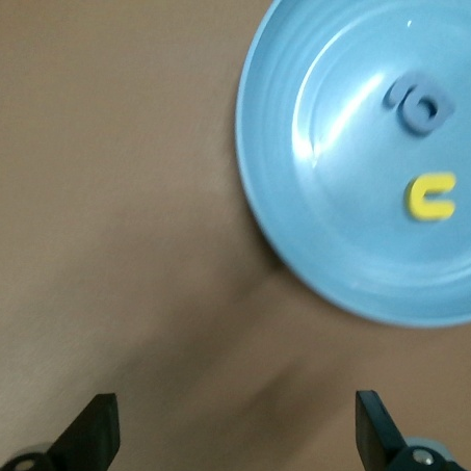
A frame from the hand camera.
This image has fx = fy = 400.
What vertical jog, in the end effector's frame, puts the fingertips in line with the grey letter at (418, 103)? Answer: Up: 13.1cm.
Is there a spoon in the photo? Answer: No
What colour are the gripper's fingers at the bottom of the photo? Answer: Black
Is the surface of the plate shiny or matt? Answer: Shiny, with bright reflections
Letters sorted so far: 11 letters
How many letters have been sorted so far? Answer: So far, 11 letters have been sorted.
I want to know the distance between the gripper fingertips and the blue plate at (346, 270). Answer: ~8.9cm.
